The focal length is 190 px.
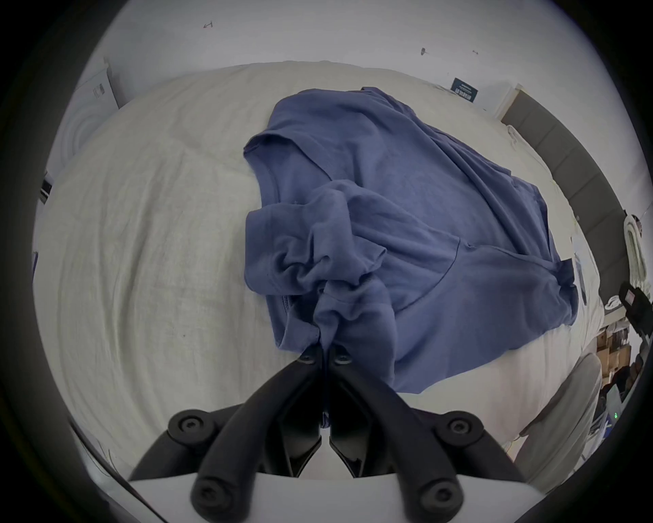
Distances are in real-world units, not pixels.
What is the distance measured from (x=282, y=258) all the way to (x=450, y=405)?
0.579 ft

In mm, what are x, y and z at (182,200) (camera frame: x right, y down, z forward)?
(-143, -61, 150)

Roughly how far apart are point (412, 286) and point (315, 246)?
8.1cm

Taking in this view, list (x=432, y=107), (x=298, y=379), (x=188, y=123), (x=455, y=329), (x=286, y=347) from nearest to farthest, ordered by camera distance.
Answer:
(x=298, y=379)
(x=286, y=347)
(x=455, y=329)
(x=188, y=123)
(x=432, y=107)

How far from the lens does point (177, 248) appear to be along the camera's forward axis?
132mm

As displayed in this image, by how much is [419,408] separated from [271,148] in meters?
0.269

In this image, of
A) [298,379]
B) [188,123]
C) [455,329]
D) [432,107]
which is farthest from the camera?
[432,107]

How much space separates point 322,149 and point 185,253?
0.164 meters

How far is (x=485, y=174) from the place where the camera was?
222mm

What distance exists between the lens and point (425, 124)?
0.263 meters

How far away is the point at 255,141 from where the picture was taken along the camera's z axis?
166 millimetres

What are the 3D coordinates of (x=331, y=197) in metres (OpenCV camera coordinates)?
(0.003, -0.040, 0.117)

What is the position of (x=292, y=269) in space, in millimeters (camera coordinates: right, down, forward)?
(-21, 5, 117)

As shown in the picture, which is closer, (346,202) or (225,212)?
(346,202)

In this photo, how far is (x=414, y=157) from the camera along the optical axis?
0.668ft

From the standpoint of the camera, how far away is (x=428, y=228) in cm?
15.4

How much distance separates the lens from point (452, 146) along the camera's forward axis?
9.22 inches

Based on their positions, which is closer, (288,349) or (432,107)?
(288,349)

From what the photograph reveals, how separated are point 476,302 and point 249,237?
8.05 inches

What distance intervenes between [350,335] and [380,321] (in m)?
0.019

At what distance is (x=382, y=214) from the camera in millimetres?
140

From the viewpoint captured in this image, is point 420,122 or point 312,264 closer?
point 312,264

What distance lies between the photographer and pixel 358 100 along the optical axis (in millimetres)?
192
